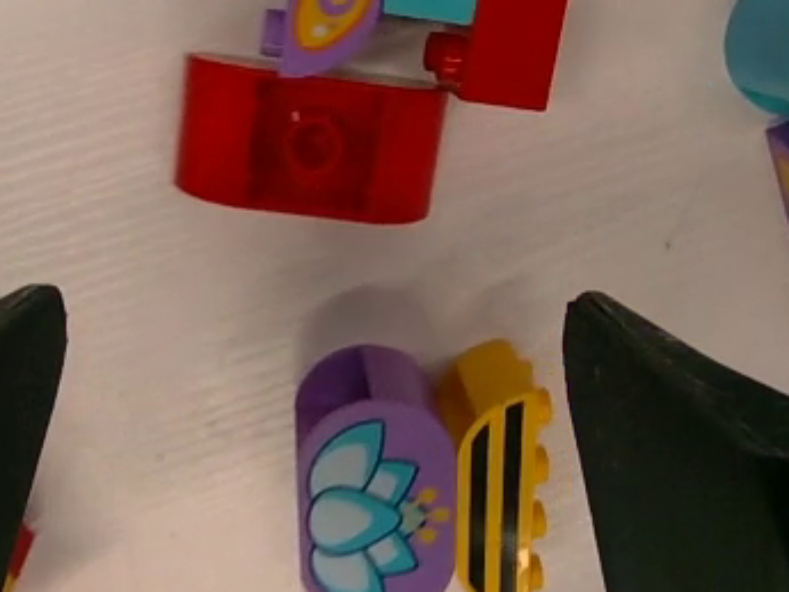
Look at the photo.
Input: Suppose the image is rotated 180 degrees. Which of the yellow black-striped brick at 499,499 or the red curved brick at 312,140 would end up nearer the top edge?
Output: the yellow black-striped brick
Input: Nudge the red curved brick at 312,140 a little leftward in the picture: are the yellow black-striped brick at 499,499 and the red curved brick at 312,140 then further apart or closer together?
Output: further apart
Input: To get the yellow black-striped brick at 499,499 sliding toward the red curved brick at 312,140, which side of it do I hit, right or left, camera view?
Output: right
